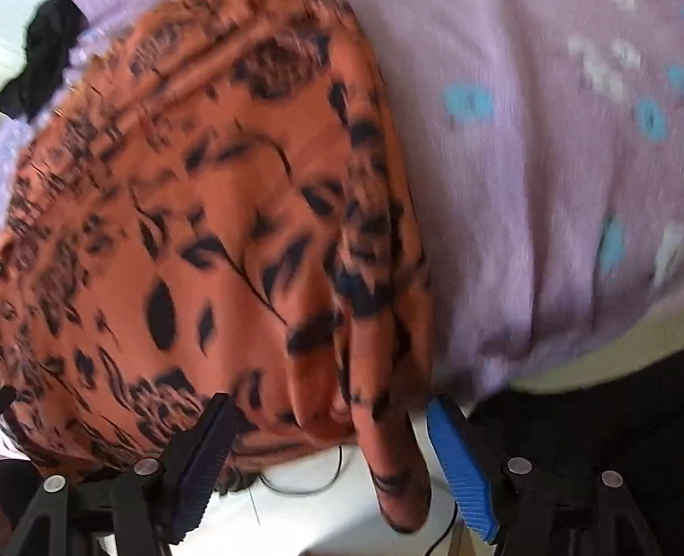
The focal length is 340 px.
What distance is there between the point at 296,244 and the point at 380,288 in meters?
0.04

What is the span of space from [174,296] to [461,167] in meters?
0.14

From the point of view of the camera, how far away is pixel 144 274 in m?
0.16

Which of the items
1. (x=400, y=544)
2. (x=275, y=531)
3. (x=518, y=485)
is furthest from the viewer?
(x=275, y=531)

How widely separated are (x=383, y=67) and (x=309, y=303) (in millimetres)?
121

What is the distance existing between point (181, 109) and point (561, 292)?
0.23 m

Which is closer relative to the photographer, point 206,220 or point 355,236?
point 355,236

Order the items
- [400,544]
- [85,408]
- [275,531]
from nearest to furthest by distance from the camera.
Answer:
[85,408] → [400,544] → [275,531]

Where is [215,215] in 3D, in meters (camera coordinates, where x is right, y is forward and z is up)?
(-0.059, 0.151, 0.030)

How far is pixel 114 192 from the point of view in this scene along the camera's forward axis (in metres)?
0.19

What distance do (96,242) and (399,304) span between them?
0.640 ft

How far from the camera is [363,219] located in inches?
4.76

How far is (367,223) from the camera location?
4.74 inches

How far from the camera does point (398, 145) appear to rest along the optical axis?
13.0 centimetres

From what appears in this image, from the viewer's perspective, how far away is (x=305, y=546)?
1.576ft

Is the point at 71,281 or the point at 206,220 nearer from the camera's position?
the point at 206,220

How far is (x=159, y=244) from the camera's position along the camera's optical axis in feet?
0.53

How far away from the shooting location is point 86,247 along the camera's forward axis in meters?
0.19

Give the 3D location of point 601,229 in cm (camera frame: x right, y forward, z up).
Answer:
(10.6, 10.9, 2.2)

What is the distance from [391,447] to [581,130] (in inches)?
6.28

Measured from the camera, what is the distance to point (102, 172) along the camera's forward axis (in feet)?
0.67

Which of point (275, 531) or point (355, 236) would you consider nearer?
point (355, 236)

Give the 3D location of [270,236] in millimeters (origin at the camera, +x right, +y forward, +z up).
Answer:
(-30, 140, 17)
